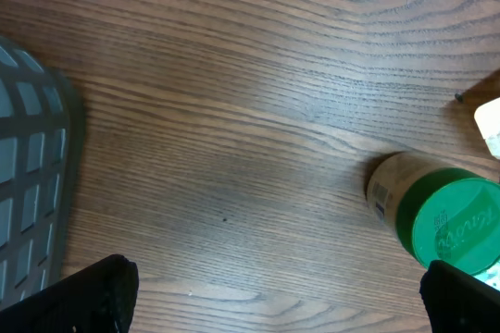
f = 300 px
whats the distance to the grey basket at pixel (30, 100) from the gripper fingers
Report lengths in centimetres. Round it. Straight-line range from the fingertips to the grey basket: 16 cm.
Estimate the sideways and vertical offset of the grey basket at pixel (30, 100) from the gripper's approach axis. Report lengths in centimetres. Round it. Aligning the claw with the grey basket at pixel (30, 100) in the tool frame takes 13 cm left and 3 cm up.
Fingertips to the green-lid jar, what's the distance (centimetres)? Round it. Right now, the green-lid jar is 13 cm from the gripper tips.
